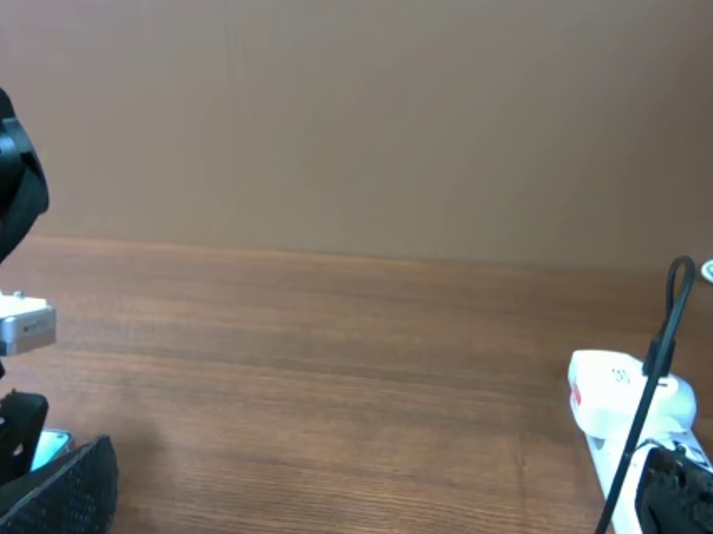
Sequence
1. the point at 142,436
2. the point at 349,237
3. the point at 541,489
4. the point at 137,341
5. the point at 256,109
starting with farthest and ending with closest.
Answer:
1. the point at 349,237
2. the point at 256,109
3. the point at 137,341
4. the point at 142,436
5. the point at 541,489

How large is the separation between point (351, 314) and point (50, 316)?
10.34 inches

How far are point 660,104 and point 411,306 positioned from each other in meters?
0.32

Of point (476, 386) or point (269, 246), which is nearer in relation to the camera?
point (476, 386)

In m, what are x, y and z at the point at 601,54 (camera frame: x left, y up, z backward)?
(-0.241, 0.209, -0.521)

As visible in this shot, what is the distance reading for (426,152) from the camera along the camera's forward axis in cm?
58.5

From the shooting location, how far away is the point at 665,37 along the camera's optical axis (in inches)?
19.95

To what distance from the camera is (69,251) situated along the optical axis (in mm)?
650

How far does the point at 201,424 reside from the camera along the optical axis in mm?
379

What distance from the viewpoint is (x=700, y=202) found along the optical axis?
56.7 cm

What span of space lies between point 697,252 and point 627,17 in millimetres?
269

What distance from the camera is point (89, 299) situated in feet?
1.77

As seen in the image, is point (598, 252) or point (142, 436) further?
point (598, 252)

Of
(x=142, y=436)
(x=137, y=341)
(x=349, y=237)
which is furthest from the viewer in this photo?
(x=349, y=237)

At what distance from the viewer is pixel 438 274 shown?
23.57 inches

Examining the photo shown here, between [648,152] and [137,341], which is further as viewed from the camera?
[648,152]

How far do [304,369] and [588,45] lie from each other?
1.344 ft

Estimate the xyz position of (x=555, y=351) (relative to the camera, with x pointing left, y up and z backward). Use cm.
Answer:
(-17.4, -7.4, -46.5)

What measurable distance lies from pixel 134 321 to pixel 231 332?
0.09 metres

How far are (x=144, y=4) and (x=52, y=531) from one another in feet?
1.96

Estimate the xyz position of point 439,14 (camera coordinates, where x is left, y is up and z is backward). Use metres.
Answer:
(-0.082, 0.247, -0.527)

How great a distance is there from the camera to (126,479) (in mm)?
333

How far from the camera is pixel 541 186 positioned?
0.58m
